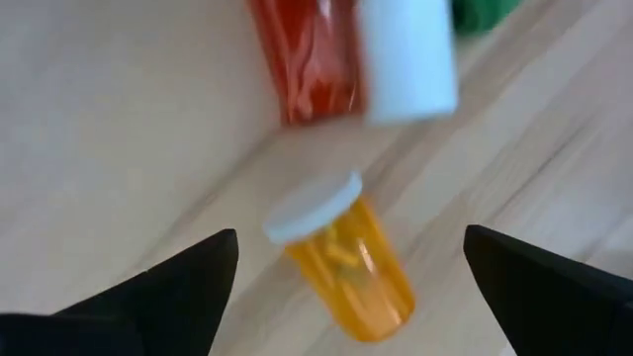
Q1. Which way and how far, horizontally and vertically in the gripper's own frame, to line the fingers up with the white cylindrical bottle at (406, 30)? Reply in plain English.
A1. To center the white cylindrical bottle at (406, 30) on the tool axis, the gripper moves 2.2cm right and 6.8cm up.

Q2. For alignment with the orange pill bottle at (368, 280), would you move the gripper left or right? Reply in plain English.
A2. For alignment with the orange pill bottle at (368, 280), the direction of travel is right.

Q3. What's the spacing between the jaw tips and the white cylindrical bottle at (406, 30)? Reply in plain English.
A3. From the end effector fingertips to the white cylindrical bottle at (406, 30) it is 7.9cm.

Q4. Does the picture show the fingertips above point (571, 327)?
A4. Yes.

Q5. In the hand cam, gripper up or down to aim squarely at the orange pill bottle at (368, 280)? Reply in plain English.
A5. In my own camera frame, to point at the orange pill bottle at (368, 280) I have to go down.

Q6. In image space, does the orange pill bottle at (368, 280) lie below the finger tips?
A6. Yes.

